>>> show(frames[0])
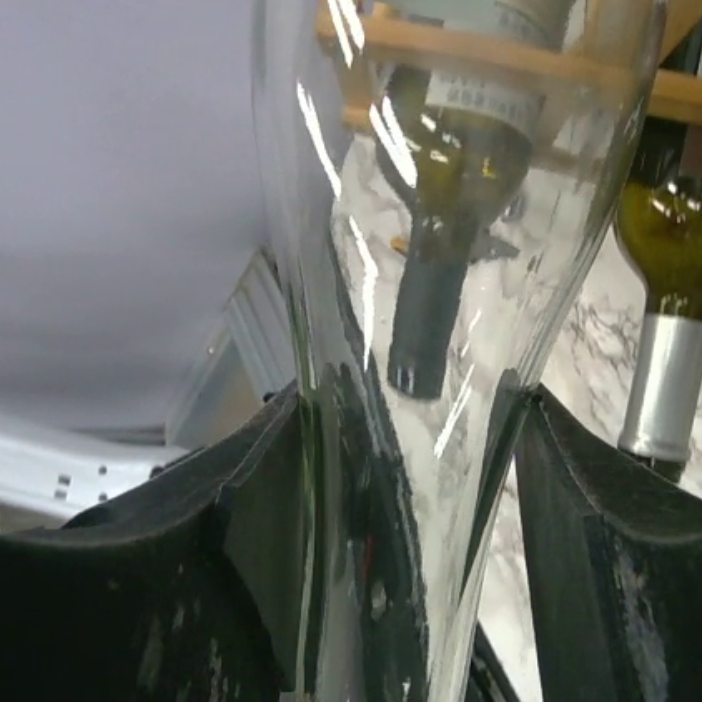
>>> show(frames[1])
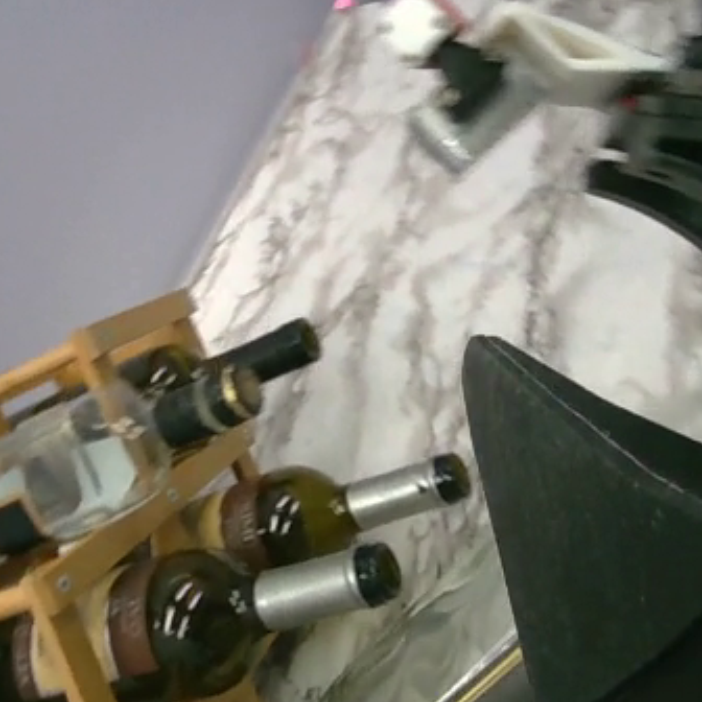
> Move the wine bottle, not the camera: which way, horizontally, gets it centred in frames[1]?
right
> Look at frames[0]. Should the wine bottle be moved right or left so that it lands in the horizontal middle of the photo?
left
